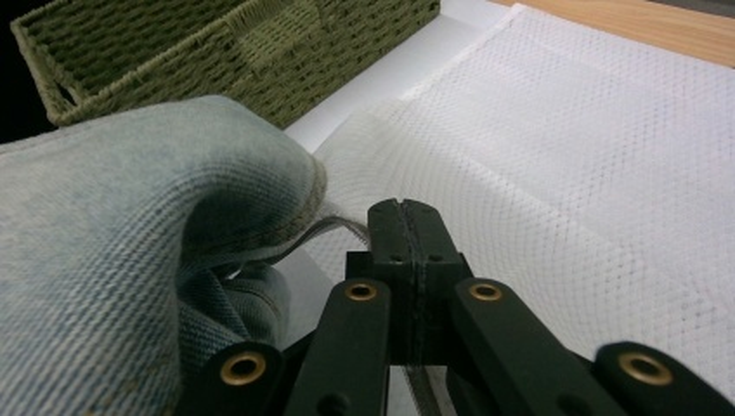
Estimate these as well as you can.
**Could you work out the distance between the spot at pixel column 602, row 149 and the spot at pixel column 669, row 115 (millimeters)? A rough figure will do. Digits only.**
59

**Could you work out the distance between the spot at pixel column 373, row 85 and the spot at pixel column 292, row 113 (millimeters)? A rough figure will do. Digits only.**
89

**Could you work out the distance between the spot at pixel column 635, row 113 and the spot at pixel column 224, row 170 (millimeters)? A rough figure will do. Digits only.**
327

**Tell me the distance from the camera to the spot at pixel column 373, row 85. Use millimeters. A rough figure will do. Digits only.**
391

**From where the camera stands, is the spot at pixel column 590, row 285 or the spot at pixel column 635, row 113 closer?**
spot at pixel column 590, row 285

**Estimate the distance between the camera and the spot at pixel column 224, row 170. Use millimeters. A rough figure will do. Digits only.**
79

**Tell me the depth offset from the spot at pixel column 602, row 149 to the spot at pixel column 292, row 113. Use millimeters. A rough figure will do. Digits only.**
99

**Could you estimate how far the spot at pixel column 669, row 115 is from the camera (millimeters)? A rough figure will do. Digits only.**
283

